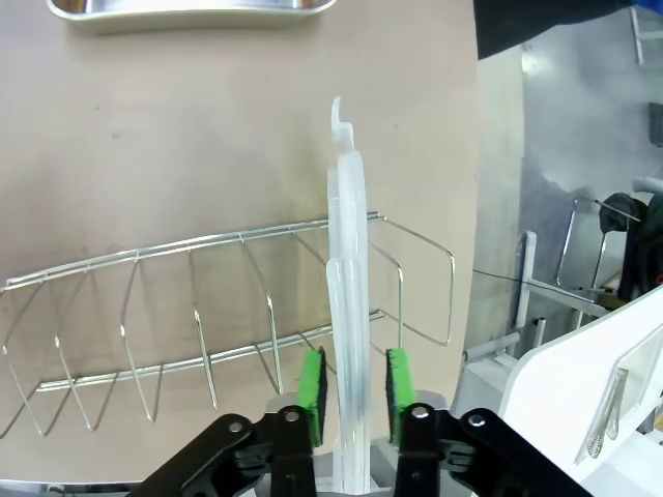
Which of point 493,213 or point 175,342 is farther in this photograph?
point 493,213

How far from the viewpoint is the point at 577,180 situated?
1681 millimetres

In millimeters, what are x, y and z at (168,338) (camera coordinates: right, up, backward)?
(-122, -60, -259)

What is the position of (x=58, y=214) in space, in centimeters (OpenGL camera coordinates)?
(-18.9, 3.0, -21.1)

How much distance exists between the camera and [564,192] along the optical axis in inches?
65.01

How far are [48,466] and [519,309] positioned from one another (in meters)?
1.862

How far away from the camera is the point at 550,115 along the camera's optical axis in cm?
151.2

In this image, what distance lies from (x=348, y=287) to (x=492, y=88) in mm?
1563

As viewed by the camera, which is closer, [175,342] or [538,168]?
[175,342]

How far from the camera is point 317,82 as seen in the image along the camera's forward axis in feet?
0.843

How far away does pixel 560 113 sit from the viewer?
153.6cm

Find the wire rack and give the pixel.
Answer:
[156,310]

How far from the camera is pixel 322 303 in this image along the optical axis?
0.300 metres

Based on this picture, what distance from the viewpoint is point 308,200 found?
0.276 m

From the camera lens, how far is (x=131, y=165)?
0.223 meters

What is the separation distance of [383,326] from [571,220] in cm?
188.1

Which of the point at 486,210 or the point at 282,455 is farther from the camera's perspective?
the point at 486,210

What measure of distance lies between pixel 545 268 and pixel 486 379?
644 mm
